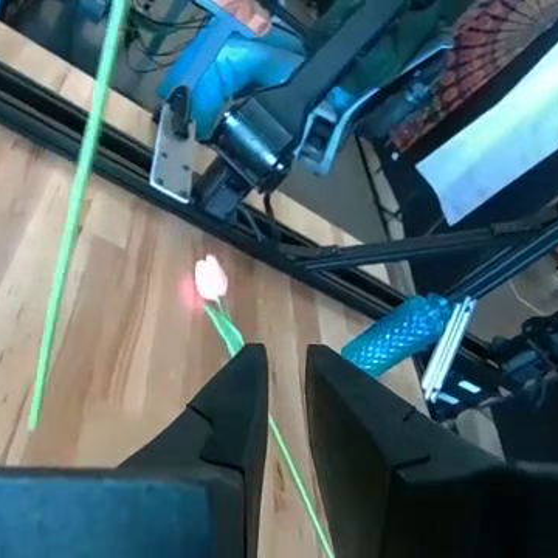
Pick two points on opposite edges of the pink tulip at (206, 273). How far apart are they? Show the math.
Real span ≈ 4.5 cm
Edge pixels: (198, 260), (219, 296)
Span in the image = √((219 - 198)² + (296 - 260)²) = 42 px
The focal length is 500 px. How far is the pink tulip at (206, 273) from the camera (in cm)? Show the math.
Depth = focal length · real span / span in the image = 500 · 4.5 / 42 = 53.6 cm
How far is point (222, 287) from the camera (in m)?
0.52
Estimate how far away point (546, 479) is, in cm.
3.5
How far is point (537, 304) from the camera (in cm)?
410.4
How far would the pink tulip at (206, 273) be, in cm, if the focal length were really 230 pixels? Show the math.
Depth = focal length · real span / span in the image = 230 · 4.5 / 42 = 24.6 cm
